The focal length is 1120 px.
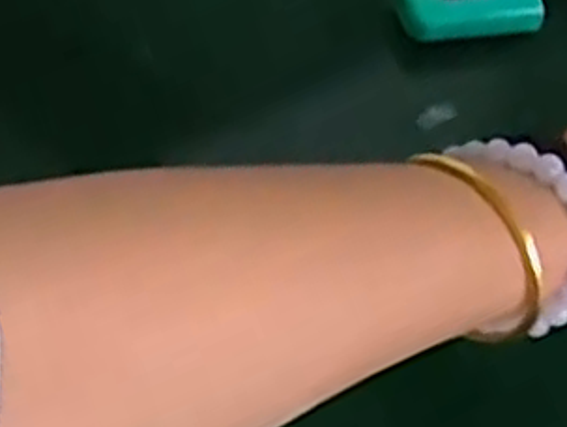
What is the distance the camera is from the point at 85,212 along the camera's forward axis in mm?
252

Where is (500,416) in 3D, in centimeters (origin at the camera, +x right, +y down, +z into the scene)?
(8.8, 8.2, 46.9)

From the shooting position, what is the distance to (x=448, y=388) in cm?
47.0

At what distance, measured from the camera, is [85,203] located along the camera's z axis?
0.254 m

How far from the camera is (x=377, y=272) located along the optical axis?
29.9cm

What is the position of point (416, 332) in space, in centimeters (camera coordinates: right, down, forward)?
(3.7, 3.3, 32.1)

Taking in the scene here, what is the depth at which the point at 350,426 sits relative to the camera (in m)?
0.471

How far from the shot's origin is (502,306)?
1.103 ft

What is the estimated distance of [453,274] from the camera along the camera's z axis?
0.316 meters

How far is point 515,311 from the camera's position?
0.341m

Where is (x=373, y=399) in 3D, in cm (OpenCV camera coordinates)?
(3.7, 7.6, 47.2)

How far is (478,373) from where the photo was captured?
0.470 metres

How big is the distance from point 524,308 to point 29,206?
16.1cm
